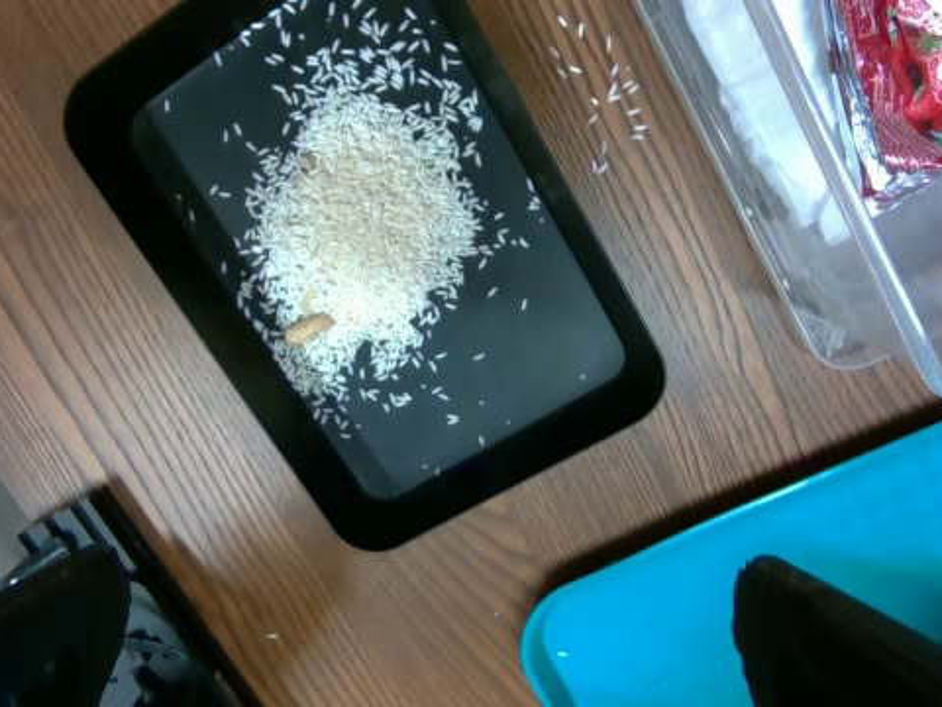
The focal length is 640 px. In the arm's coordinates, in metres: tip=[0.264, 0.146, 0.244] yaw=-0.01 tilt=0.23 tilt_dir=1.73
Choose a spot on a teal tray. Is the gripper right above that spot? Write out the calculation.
Teal tray: pixel (923, 527)
Going straight down, the gripper lands at: (452, 313)
Error right in the image ≈ 0.266 m
Error up in the image ≈ -0.114 m
Image right, in the arm's axes = (cos(yaw), sin(yaw)) = (cos(-0.01), sin(-0.01)) = (1.000, -0.010)
Image up, in the arm's axes = (-sin(yaw), cos(yaw)) = (0.010, 1.000)
Move = error right × image right + error up × image up = 0.266 × (1.000, -0.010) + (-0.114) × (0.010, 1.000) = (0.265, -0.117) m
Goal = tip + move = (0.264, 0.146) + (0.265, -0.117) = (0.529, 0.029) m
Length of the move = √(0.265² + (-0.117)²) = 0.290 m
Lined up (within 0.02 m)? 0.290 ≥ 0.02, so no
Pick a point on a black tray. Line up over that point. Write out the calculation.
Black tray: pixel (564, 381)
Going straight down, the gripper lands at: (452, 313)
Error right in the image ≈ 0.061 m
Error up in the image ≈ -0.036 m
Image right, in the arm's axes = (cos(yaw), sin(yaw)) = (cos(-0.01), sin(-0.01)) = (1.000, -0.010)
Image up, in the arm's axes = (-sin(yaw), cos(yaw)) = (0.010, 1.000)
Move = error right × image right + error up × image up = 0.061 × (1.000, -0.010) + (-0.036) × (0.010, 1.000) = (0.061, -0.037) m
Goal = tip + move = (0.264, 0.146) + (0.061, -0.037) = (0.325, 0.109) m
Length of the move = √(0.061² + (-0.037)²) = 0.071 m
Already lined up (within 0.02 m)? 0.071 ≥ 0.02, so no
